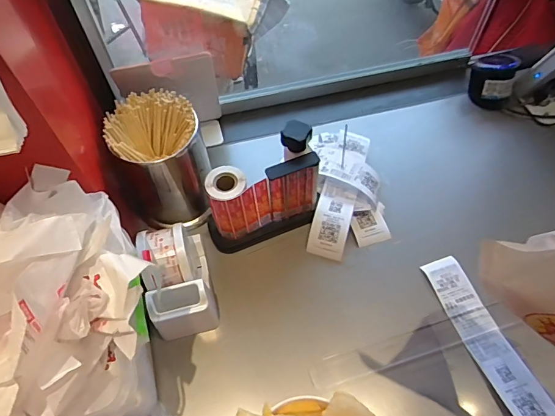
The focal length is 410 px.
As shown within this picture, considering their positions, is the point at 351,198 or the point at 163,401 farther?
the point at 351,198

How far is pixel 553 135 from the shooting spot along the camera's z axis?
0.771 metres

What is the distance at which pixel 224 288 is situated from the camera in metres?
0.698

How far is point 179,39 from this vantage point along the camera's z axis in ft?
4.967

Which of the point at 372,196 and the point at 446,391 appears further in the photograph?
the point at 372,196

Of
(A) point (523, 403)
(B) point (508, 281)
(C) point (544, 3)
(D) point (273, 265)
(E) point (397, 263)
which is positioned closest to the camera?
(B) point (508, 281)

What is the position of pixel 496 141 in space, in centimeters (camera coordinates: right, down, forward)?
(45.1, -13.7, 85.8)

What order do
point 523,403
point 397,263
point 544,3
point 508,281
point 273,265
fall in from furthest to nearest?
point 544,3
point 273,265
point 397,263
point 523,403
point 508,281

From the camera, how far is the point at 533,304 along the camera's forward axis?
11.71 inches

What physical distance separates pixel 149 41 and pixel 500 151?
126.7cm

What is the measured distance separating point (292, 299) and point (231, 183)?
0.775 feet

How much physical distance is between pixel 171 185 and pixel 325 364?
36.2 cm

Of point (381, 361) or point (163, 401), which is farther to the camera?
point (381, 361)

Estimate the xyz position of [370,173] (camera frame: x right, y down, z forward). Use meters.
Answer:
(0.148, -0.054, 0.660)

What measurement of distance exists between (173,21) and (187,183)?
1.085 m

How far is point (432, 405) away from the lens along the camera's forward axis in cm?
52.1

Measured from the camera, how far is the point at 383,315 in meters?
0.602

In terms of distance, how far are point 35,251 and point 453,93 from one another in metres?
0.799

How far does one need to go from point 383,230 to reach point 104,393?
1.464 feet

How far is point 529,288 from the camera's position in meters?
0.289

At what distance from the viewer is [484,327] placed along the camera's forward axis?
1.848ft

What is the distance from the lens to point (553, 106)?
0.767 meters

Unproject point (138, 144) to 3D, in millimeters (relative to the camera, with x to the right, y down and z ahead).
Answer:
(-203, -91, 593)
